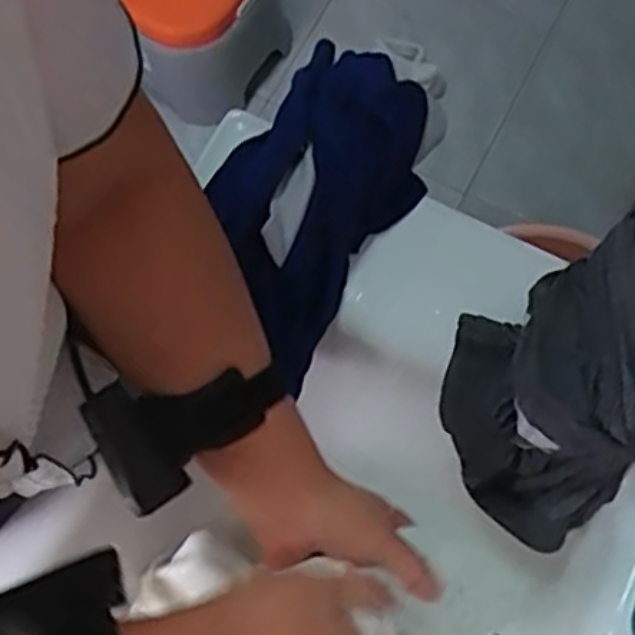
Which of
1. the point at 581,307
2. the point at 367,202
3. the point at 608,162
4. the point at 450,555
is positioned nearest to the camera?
the point at 581,307

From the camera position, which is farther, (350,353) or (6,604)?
(350,353)

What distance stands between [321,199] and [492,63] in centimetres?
103.2

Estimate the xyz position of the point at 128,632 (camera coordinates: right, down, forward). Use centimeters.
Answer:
(-9.5, 15.9, 43.4)

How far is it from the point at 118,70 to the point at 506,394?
0.297 meters

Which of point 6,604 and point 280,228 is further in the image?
point 280,228

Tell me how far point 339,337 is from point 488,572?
220 mm

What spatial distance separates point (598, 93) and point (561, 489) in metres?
1.106

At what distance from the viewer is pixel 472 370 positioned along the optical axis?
56.2 centimetres

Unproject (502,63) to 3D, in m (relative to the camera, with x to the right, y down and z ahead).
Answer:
(0.321, -0.439, 1.476)

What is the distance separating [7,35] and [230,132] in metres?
0.359

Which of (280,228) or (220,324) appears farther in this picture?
(280,228)

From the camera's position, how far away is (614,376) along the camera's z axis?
1.609 feet

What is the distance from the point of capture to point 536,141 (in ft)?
5.092

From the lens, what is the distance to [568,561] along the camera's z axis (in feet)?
2.013

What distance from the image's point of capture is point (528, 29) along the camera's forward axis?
151.6cm

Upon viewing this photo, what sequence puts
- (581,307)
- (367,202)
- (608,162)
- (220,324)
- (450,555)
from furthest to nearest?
(608,162) → (450,555) → (367,202) → (581,307) → (220,324)

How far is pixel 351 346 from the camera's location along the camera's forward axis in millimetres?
614

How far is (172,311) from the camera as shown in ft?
1.469

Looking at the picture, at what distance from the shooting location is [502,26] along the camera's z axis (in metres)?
1.515

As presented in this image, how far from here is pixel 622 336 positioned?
1.632ft

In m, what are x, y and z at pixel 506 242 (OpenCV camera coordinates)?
(0.135, -0.053, 0.603)

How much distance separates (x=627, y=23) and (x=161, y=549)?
1280 mm
